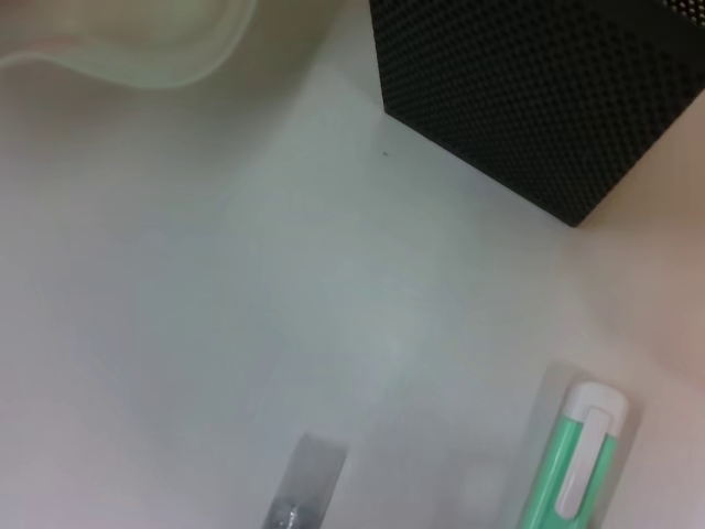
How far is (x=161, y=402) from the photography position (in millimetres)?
202

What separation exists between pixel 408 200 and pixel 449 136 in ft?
0.078

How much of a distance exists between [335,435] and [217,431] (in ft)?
0.116

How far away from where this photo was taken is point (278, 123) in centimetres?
21.5

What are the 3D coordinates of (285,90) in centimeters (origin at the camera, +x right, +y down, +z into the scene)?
(-2.4, -5.7, 21.7)

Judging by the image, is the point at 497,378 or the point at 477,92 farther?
the point at 497,378

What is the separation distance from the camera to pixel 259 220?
209 mm

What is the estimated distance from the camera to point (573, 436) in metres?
0.190

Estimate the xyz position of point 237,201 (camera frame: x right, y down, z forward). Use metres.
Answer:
(-0.039, -0.021, 0.211)

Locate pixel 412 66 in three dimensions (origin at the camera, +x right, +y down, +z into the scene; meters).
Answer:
(0.013, -0.051, 0.170)

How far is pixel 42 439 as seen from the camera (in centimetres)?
20.3

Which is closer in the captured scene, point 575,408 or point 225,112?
point 575,408

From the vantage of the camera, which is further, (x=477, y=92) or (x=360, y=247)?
(x=360, y=247)

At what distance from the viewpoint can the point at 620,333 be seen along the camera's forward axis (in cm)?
19.5

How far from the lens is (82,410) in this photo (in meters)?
0.203

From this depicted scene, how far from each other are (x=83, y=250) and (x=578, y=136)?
0.152 meters

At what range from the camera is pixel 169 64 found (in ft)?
0.727

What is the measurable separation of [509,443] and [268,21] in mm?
153

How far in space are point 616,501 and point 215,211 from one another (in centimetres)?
14.5

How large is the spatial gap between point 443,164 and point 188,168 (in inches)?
3.19

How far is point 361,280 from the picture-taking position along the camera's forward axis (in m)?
0.203

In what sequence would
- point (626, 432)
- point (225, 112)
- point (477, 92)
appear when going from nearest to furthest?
1. point (477, 92)
2. point (626, 432)
3. point (225, 112)

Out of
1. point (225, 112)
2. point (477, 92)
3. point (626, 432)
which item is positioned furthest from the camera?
point (225, 112)
